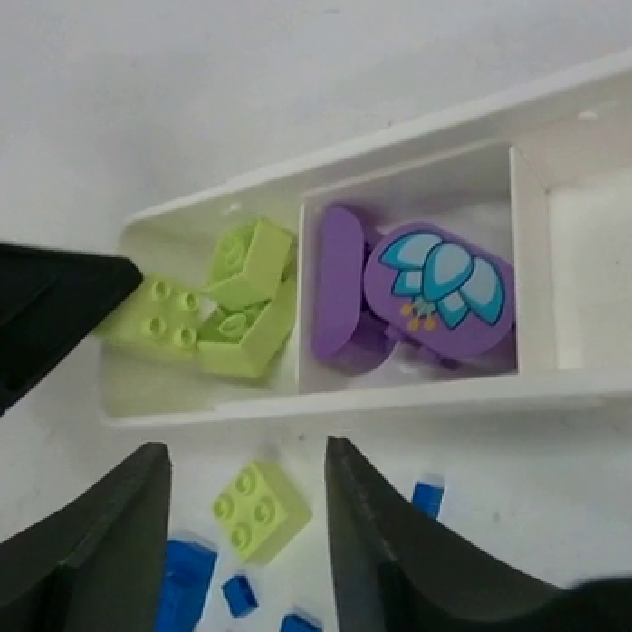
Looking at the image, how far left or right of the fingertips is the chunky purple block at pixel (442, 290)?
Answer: right: 0.065 metres
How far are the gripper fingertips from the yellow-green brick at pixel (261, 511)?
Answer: 0.158 metres
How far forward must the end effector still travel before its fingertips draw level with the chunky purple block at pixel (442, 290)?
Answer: 0.097 metres
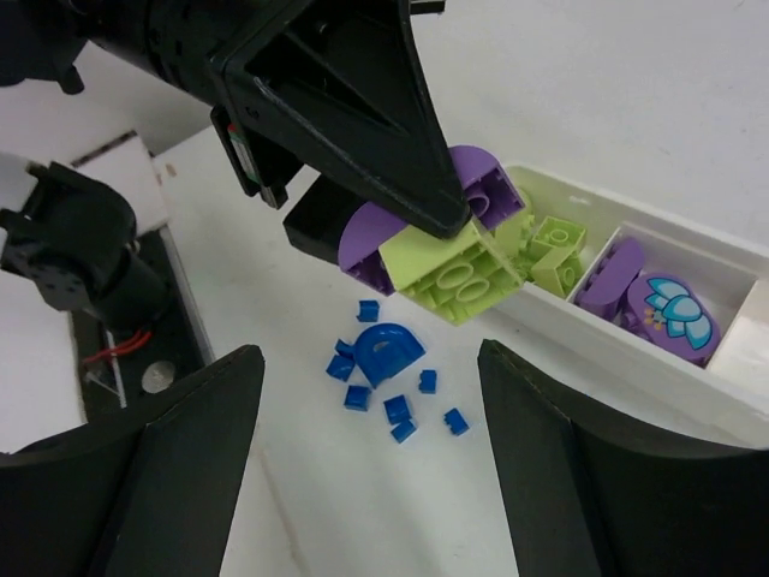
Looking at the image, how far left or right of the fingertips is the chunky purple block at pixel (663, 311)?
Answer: right: 0.178 metres
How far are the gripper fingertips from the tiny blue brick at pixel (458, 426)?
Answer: 0.191 metres
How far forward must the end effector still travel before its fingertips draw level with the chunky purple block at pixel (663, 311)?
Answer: 0.097 metres
